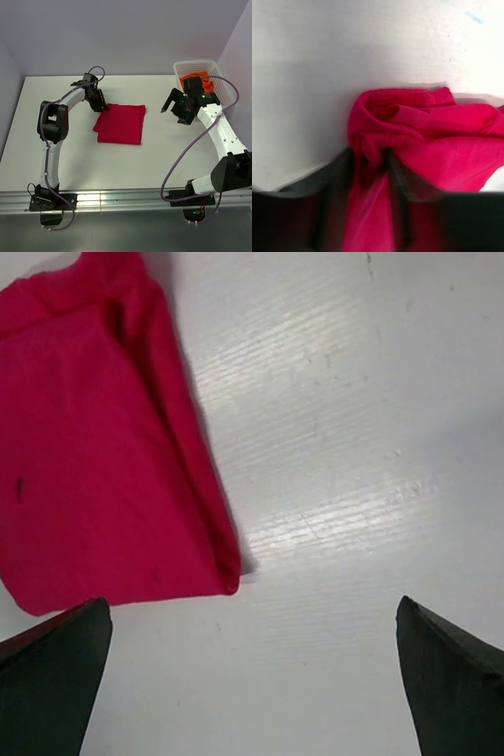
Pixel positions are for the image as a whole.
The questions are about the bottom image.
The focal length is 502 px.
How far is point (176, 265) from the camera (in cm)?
29.0
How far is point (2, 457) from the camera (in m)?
0.37
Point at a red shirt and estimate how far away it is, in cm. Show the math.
Pixel: (69, 463)
Endpoints: (22, 279), (119, 603)
Size in pixels = √((119 − 22)² + (603 − 279)²) = 338 px
Real size ≈ 23.3 cm
Depth = focal length × real size / size in pixels = 502 × 23.3 / 338 = 34.6 cm
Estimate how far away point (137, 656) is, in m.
0.46
